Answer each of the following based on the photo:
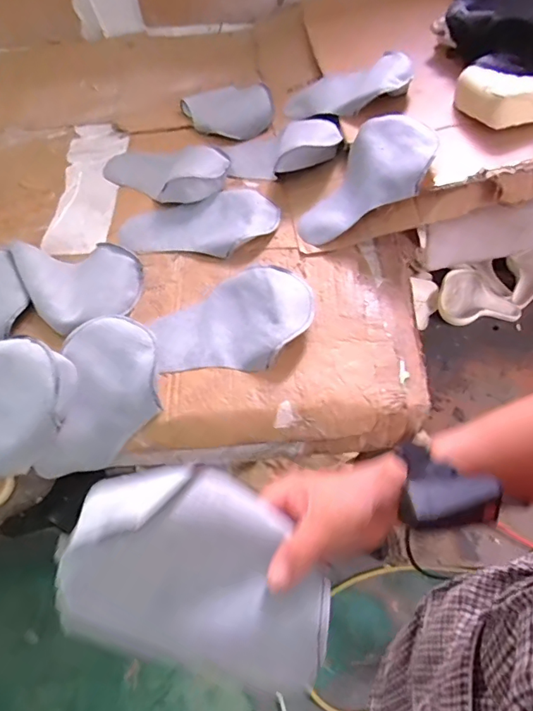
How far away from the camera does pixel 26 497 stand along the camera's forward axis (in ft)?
4.163

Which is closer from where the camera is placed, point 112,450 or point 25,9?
point 112,450

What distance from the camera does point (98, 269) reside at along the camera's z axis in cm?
78.5

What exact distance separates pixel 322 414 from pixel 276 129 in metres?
0.697

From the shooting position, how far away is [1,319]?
0.783m

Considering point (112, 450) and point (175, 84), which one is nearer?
point (112, 450)

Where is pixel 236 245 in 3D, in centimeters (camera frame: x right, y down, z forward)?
(-5.0, -18.9, 83.4)

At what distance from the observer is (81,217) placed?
3.072 feet

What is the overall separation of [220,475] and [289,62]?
1.123 m

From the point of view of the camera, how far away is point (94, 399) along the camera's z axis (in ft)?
2.211

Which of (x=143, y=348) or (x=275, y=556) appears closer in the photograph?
(x=275, y=556)

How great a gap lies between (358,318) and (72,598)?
565mm

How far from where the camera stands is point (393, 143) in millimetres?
806

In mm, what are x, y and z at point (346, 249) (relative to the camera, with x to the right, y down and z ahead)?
(139, -183, 831)

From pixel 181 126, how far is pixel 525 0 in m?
0.696

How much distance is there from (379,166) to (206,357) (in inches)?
16.89

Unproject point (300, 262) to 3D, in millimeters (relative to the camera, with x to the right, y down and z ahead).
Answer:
(59, -160, 832)

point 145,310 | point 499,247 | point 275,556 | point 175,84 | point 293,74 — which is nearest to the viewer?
point 275,556

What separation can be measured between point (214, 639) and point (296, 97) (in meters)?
1.061

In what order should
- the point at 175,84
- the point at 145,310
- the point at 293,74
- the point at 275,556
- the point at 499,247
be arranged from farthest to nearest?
the point at 175,84, the point at 293,74, the point at 499,247, the point at 145,310, the point at 275,556

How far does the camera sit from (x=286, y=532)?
352mm

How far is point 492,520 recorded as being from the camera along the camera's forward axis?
1.118ft

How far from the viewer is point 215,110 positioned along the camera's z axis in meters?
1.053
